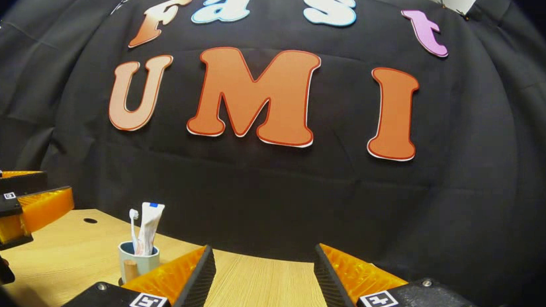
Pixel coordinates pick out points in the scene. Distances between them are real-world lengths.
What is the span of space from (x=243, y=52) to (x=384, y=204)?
1.947 feet

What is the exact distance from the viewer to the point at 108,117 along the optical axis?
54.6cm

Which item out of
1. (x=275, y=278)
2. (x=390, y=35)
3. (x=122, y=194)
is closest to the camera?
(x=275, y=278)

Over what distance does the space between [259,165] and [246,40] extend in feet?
1.303

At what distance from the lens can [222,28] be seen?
1.713ft

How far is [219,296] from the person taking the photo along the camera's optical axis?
30.2cm

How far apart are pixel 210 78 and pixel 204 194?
351 mm

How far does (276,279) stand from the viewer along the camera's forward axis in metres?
0.406

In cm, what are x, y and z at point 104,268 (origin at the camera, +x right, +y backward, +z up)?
(-34.4, -26.4, -26.9)

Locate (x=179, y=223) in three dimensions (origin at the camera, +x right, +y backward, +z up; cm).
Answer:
(-26.9, -54.0, -23.2)

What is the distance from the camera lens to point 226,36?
0.520 metres

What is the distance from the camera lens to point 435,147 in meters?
0.466

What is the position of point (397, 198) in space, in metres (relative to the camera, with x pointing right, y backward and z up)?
(0.330, -0.478, -0.131)

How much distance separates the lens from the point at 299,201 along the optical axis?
20.00 inches

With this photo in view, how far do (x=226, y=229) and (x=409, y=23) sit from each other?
968mm

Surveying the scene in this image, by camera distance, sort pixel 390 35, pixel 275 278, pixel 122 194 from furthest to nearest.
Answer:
pixel 122 194 > pixel 390 35 > pixel 275 278

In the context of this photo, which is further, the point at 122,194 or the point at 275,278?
the point at 122,194

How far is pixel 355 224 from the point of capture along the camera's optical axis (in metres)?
0.494

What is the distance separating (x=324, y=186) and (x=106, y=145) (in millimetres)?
692

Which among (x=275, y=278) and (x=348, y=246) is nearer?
(x=275, y=278)

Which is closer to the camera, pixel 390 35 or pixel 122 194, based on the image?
pixel 390 35

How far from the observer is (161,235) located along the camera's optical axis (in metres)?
0.543

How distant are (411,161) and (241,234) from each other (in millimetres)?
505
